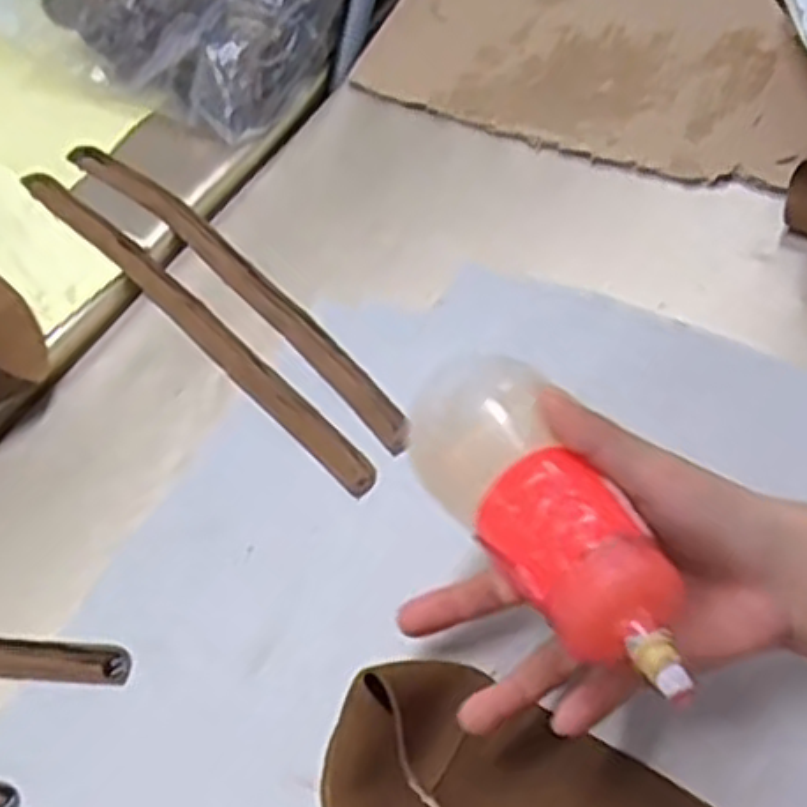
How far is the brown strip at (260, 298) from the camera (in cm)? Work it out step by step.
Edges: (90, 149), (404, 436)
True size ≈ 23.9 cm
Apparent size = √((404 - 90)² + (436 - 149)²) = 425 px
Focal length ≈ 1070 px
Distance = focal length × true size / apparent size = 1070 × 23.9 / 425 = 60.2 cm
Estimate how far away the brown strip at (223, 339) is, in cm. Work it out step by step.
Edges: (39, 173), (373, 487)
True size ≈ 25.1 cm
Apparent size = √((373 - 39)² + (487 - 173)²) = 458 px
Distance = focal length × true size / apparent size = 1070 × 25.1 / 458 = 58.6 cm
